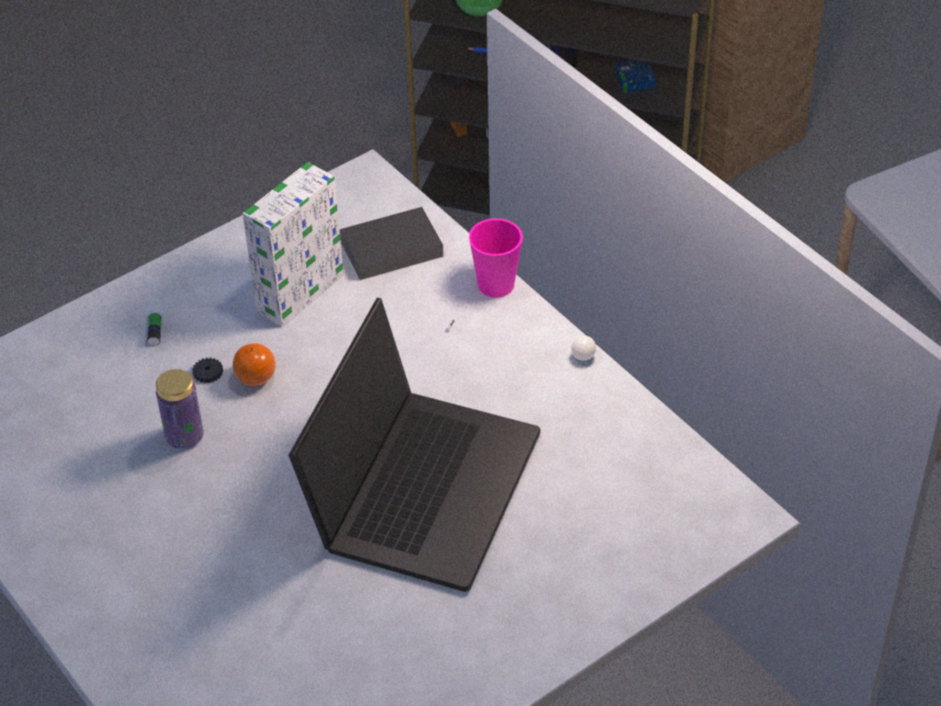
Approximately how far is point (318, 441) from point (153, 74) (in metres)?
2.534

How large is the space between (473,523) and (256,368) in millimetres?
441

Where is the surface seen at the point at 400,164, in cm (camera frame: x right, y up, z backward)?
(-17.5, 47.0, -476.5)

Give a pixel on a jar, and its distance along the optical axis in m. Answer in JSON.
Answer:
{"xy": [179, 408], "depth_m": 2.872}

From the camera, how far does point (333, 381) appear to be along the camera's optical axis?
2.752m

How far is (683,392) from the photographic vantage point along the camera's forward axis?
3477 millimetres

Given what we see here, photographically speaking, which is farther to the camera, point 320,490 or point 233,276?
point 233,276

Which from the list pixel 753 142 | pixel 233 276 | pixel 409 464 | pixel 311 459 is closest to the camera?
pixel 311 459

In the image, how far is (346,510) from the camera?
2832 mm

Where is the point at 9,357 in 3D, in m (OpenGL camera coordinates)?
(-0.742, -0.007, -3.085)

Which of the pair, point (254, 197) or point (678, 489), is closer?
point (678, 489)

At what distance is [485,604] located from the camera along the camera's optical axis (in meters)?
2.733

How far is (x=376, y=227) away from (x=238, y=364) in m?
0.390

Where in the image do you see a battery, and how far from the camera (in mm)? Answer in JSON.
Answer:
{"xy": [154, 326], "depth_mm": 3096}

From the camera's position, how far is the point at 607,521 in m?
2.831

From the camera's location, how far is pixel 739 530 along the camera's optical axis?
281.5 cm

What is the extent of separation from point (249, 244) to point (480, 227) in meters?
0.379

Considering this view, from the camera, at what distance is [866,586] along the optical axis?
3.278 metres

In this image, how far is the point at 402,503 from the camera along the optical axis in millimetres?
2847
